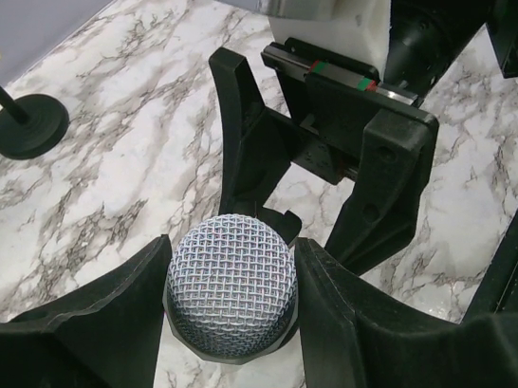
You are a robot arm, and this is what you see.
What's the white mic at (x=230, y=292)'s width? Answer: I'd put it at 0.044 m.
